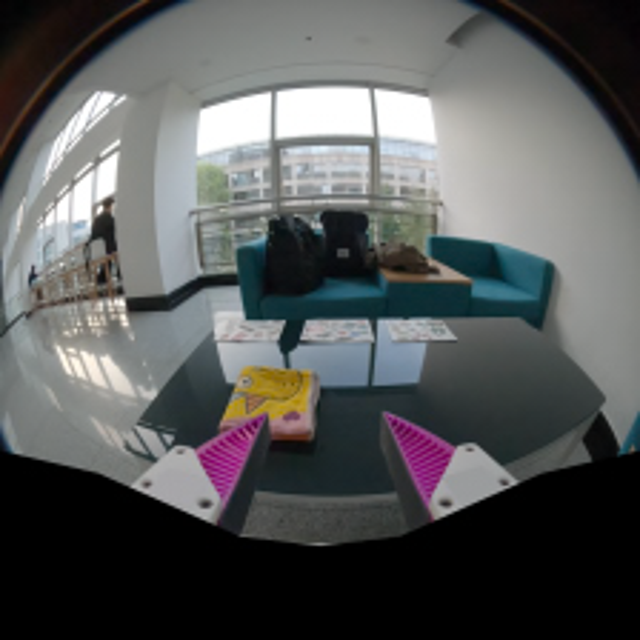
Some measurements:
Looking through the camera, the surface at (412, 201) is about 269.1 cm away.
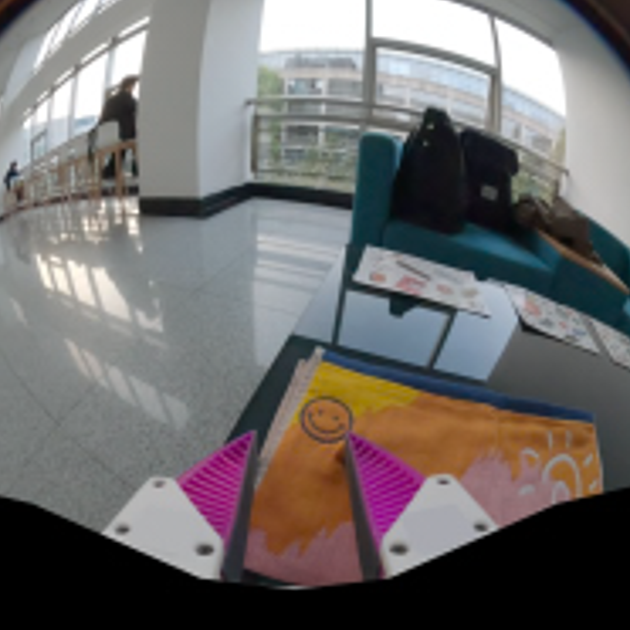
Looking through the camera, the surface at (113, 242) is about 170.1 cm away.
